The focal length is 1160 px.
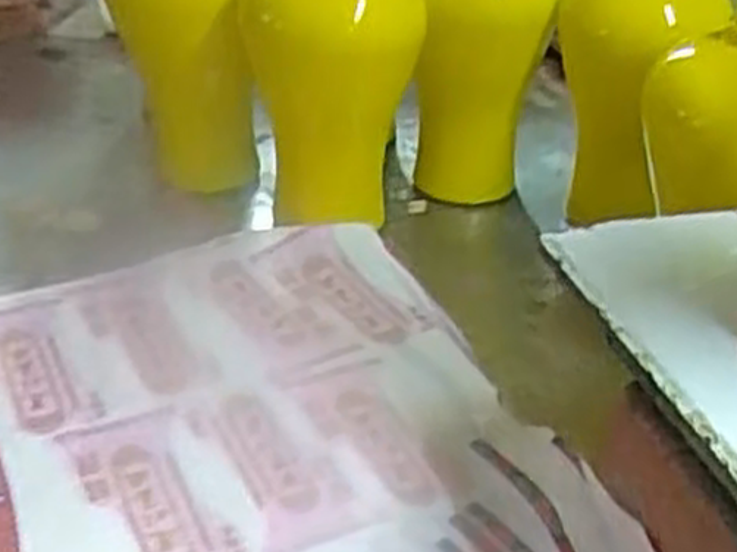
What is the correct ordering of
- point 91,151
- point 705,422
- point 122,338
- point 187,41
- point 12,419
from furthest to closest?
point 91,151
point 187,41
point 122,338
point 12,419
point 705,422

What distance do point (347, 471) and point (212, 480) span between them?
0.063 metres

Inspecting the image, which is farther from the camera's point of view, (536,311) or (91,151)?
(91,151)

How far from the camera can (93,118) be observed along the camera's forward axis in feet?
2.992

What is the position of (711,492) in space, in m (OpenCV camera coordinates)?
(0.117, 0.074, 0.394)

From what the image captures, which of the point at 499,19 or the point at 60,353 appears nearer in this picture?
the point at 60,353

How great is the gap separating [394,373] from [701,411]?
0.847ft

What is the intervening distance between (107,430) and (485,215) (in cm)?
30.8

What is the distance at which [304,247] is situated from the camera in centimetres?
71.9

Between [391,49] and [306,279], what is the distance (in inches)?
5.78

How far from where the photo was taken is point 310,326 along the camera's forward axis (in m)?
0.671

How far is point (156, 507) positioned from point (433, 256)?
28.6 centimetres

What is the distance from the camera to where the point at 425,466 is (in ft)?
1.863

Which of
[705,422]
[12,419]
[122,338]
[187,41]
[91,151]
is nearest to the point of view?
[705,422]

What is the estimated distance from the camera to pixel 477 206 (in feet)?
2.616

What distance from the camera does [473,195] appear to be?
0.820 meters

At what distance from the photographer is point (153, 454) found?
22.33 inches

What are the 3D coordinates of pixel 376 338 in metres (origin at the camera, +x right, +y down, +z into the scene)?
(0.005, 0.035, 0.665)

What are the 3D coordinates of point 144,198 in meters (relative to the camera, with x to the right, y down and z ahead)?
(-0.151, -0.053, 0.802)

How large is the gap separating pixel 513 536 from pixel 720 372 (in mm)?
141

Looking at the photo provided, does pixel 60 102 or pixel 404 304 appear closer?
pixel 404 304

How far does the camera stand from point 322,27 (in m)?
0.674

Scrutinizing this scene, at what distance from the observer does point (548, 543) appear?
1.682ft
